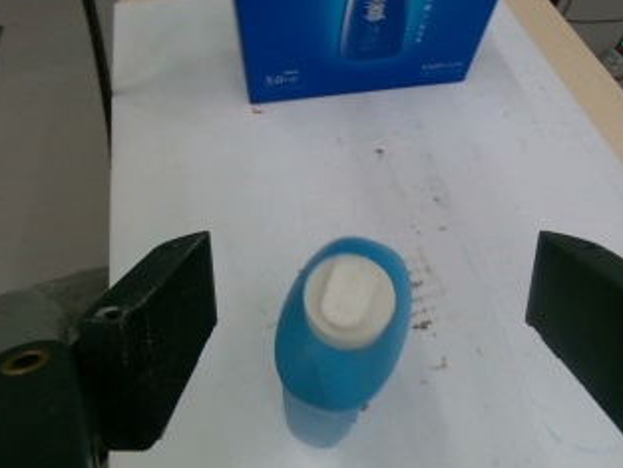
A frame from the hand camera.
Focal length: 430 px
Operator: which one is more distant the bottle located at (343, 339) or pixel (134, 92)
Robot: Pixel (134, 92).
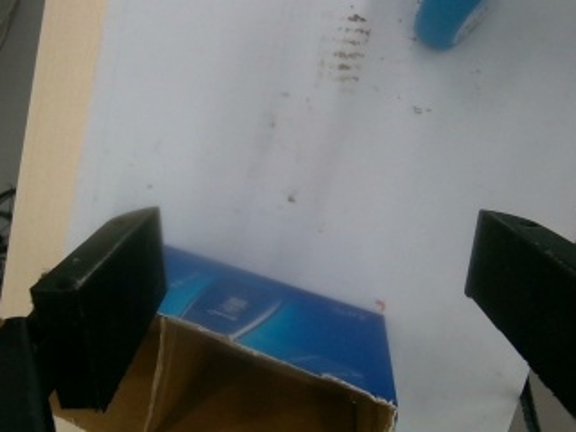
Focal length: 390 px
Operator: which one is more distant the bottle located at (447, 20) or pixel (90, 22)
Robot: Pixel (90, 22).
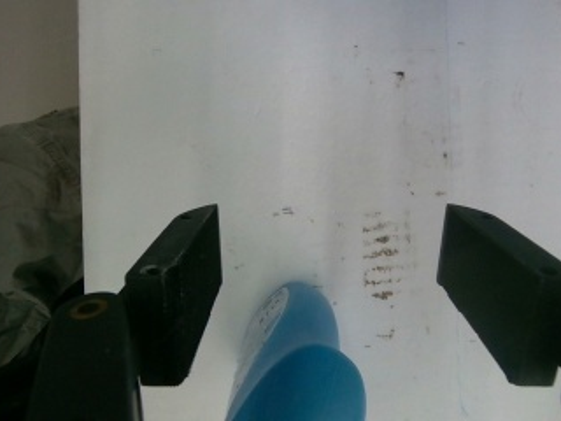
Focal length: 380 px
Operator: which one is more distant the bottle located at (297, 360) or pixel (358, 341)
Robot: Pixel (358, 341).
